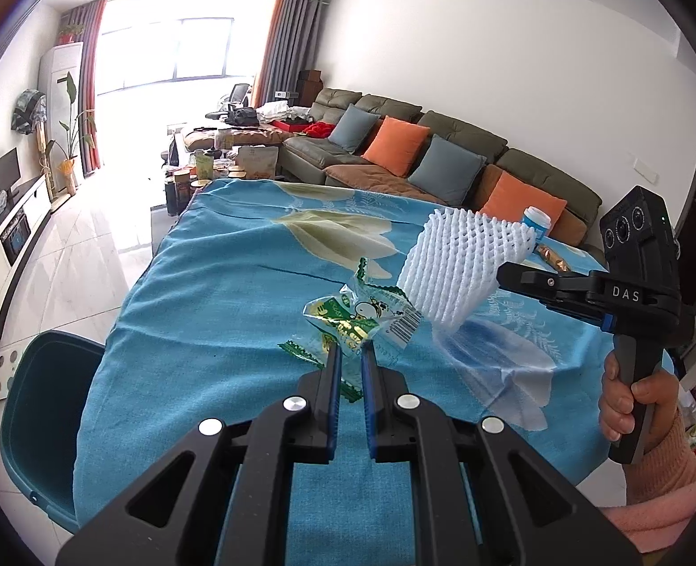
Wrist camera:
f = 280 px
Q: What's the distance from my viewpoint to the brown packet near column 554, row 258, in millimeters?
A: 414 mm
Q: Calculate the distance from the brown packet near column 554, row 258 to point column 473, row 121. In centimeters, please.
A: 168.8 cm
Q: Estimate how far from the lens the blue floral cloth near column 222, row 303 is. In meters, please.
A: 0.208 m
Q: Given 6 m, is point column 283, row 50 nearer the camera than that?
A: Yep
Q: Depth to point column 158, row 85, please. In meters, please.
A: 2.726 m
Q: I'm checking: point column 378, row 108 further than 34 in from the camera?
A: Yep
